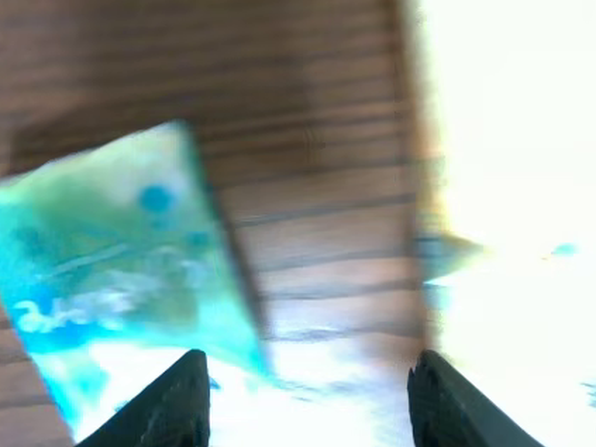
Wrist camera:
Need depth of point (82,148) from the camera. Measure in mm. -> ~125 millimeters
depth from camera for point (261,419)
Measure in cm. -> ~15 centimeters
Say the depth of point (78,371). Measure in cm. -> ~10 centimeters
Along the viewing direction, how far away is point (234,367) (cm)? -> ~13 centimeters
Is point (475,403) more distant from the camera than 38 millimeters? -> yes
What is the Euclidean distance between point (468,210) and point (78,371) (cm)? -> ~12 centimeters
